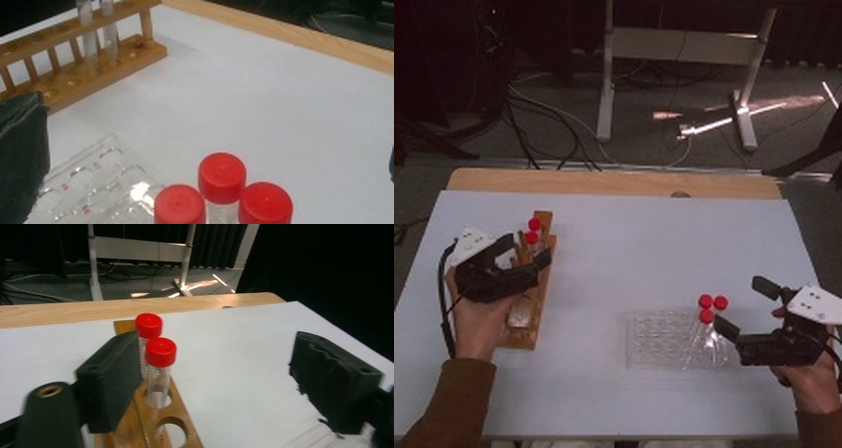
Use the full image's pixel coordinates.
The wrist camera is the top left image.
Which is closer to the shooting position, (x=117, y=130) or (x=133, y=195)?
(x=133, y=195)

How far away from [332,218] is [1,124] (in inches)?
10.55

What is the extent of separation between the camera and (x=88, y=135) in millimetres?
367

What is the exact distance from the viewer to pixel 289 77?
43.6cm

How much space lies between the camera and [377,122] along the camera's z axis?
36.4 centimetres

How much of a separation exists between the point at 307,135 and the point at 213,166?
221 mm

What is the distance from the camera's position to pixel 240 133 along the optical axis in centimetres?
36.0

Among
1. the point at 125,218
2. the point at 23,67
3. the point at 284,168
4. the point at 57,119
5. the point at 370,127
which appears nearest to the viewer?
the point at 125,218

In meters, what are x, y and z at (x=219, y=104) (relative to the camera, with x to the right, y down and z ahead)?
(0.025, -0.009, 0.398)

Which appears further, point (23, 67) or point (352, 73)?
point (23, 67)

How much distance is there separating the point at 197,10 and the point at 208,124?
350mm

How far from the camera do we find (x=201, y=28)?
554 millimetres

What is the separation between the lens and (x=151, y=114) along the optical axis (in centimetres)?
38.9

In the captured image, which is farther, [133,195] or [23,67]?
[23,67]

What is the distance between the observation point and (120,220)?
20.6 cm

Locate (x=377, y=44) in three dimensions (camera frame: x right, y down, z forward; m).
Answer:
(0.878, -0.330, 1.731)

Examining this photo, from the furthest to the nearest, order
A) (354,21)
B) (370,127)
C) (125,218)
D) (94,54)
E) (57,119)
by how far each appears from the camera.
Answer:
(354,21) → (94,54) → (57,119) → (370,127) → (125,218)

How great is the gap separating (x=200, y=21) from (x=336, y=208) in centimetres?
37.7

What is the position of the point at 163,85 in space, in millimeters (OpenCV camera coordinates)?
(-42, -33, 433)

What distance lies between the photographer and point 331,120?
1.211 ft

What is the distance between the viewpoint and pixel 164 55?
48.3cm

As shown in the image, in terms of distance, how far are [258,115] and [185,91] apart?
0.307 feet

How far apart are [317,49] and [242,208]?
434mm
